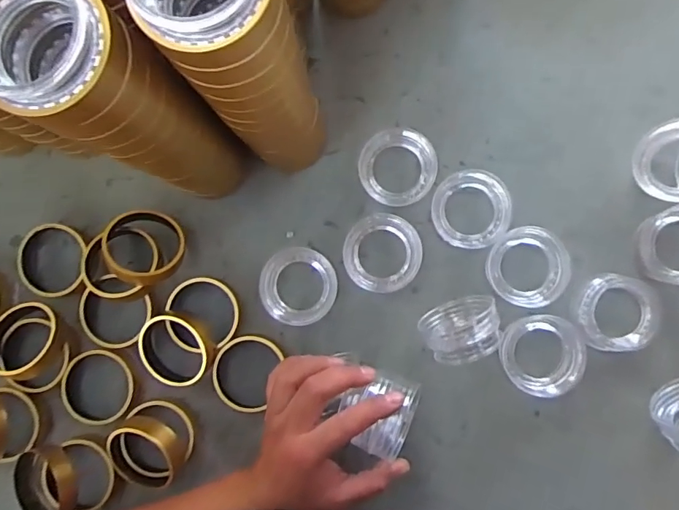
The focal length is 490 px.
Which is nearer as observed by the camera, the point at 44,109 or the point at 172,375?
the point at 44,109

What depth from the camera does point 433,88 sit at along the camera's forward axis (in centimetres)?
46.7

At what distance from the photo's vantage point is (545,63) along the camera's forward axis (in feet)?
1.539

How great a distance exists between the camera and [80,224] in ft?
1.616

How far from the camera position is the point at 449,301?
452 millimetres

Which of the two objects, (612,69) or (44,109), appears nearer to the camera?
(44,109)

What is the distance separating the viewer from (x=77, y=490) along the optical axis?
0.454 metres

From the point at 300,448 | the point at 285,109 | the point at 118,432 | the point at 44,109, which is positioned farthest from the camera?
the point at 118,432

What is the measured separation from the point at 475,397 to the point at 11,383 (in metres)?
0.438

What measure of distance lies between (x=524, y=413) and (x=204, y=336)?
0.302 m

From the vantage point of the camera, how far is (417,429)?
0.454 m

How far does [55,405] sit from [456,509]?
39.3 cm

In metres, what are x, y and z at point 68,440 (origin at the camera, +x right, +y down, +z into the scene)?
(-0.258, 0.176, 0.467)

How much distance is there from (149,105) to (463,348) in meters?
0.298

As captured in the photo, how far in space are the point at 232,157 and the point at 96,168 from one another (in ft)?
0.465

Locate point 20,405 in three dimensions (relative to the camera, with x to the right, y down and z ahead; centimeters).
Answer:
(-30.7, 14.5, 47.1)

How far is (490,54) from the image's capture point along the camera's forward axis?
47.1cm

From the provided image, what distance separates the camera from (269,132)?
0.356m

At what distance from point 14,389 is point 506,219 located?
0.488m

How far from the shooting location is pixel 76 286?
1.524 feet

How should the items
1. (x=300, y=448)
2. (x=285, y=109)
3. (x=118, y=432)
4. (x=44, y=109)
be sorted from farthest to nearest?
(x=118, y=432) > (x=300, y=448) > (x=285, y=109) > (x=44, y=109)

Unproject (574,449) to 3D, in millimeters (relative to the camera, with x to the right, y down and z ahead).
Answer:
(216, 179, 450)
